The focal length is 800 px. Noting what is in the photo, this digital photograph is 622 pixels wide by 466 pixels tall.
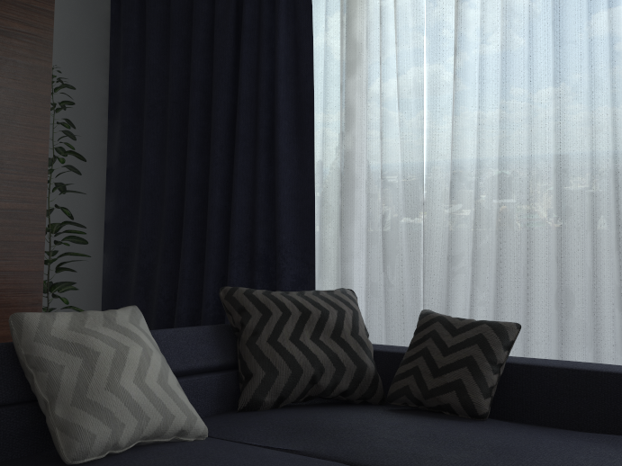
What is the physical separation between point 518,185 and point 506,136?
0.74 feet

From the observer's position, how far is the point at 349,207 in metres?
3.99

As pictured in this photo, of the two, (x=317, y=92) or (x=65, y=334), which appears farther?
(x=317, y=92)

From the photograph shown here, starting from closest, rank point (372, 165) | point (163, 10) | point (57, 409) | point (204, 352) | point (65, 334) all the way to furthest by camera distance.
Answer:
point (57, 409)
point (65, 334)
point (204, 352)
point (372, 165)
point (163, 10)

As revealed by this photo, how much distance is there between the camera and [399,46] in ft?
12.6

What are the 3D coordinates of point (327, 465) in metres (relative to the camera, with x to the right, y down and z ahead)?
(0.04, 0.62, 2.15)

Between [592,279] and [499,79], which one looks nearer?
[592,279]

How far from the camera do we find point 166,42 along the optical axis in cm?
477

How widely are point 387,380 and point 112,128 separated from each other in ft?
8.99

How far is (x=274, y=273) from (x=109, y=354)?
208cm

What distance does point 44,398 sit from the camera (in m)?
2.11

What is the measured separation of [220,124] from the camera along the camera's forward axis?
4.41 metres

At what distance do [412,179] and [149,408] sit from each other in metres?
1.98

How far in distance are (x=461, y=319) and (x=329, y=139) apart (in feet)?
4.94

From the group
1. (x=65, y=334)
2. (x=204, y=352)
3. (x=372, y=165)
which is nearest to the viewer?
(x=65, y=334)

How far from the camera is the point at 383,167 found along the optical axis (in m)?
3.85

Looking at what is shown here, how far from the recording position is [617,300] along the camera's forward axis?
127 inches

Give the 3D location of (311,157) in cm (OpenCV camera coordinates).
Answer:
(0, -39, 409)

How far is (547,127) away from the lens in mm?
3467

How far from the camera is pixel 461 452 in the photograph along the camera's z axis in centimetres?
223

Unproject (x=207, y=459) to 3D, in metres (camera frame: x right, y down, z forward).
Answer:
(-0.27, 0.59, 2.12)

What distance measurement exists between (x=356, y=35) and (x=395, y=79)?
342 millimetres

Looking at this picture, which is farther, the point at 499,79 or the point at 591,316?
the point at 499,79
